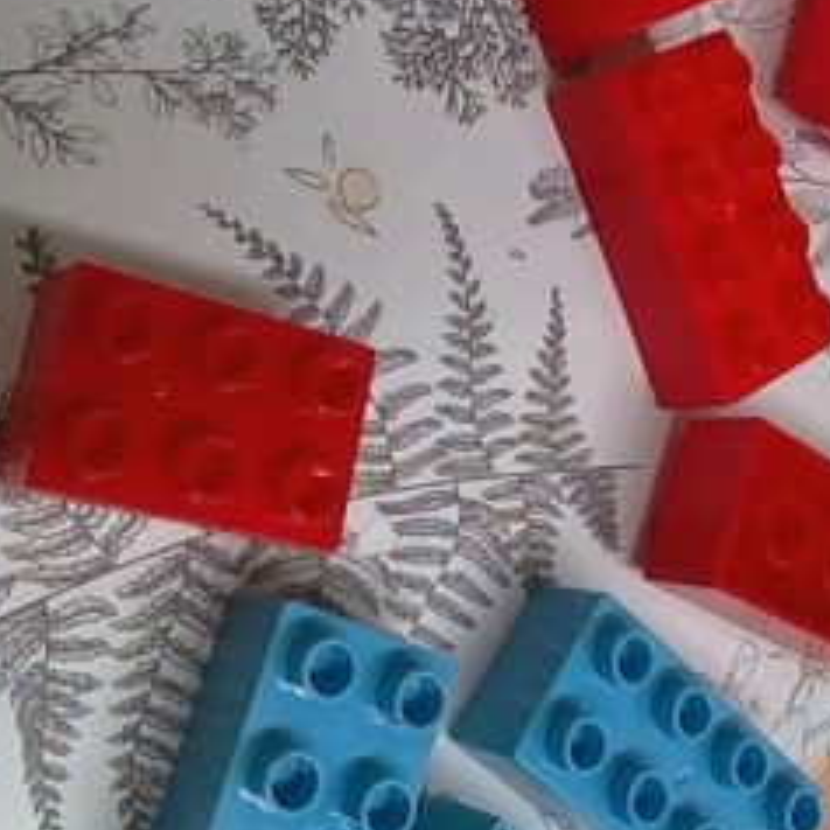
Is the 6.8 centimeters opening of the gripper wide enough for the red lego at pixel (173, 404)? Write 1 for yes and 0 for no.
1

Camera stays still; the red lego at pixel (173, 404) moves. Right or left to be horizontally centred?
right

